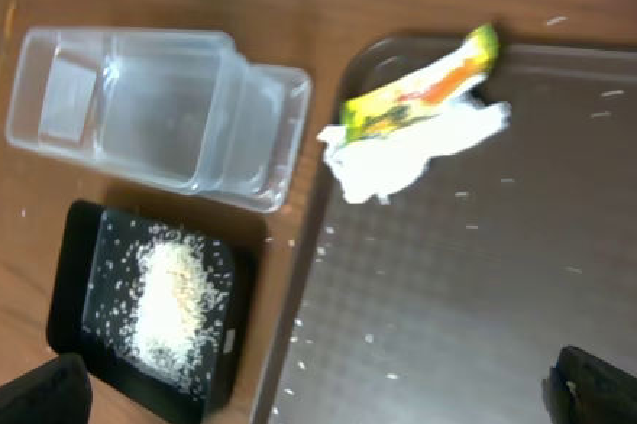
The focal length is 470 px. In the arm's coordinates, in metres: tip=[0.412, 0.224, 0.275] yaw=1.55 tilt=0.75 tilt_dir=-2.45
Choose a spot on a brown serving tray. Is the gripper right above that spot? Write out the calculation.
Brown serving tray: at (555, 243)
Spot straight below the gripper: (518, 310)
Offset right in the picture ~ 0.026 m
Offset up in the picture ~ 0.048 m
Picture right, in the arm's axes = (cos(yaw), sin(yaw)) = (cos(1.55), sin(1.55)) = (0.021, 1.000)
Picture up, in the arm's axes = (-sin(yaw), cos(yaw)) = (-1.000, 0.021)
Move = offset right * picture right + offset up * picture up = 0.026 * (0.021, 1.000) + 0.048 * (-1.000, 0.021) = (-0.047, 0.027) m
Goal = tip + move = (0.412, 0.224) + (-0.047, 0.027) = (0.365, 0.251) m
Distance to move = sqrt((-0.047)**2 + 0.027**2) = 0.054 m
Lined up (within 0.02 m)? 0.054 >= 0.02, so no
